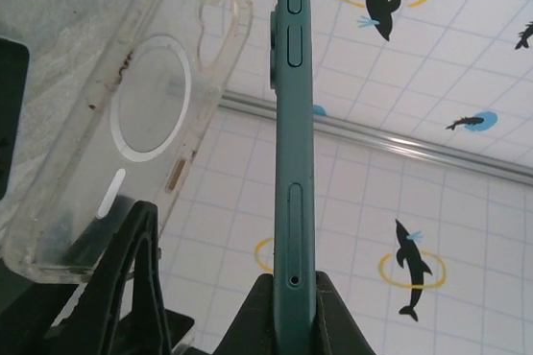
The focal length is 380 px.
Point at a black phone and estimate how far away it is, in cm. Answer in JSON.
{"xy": [5, 58], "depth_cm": 30.6}
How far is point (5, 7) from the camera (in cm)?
30.9
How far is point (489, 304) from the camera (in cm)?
72.2
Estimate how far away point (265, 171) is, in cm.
77.1
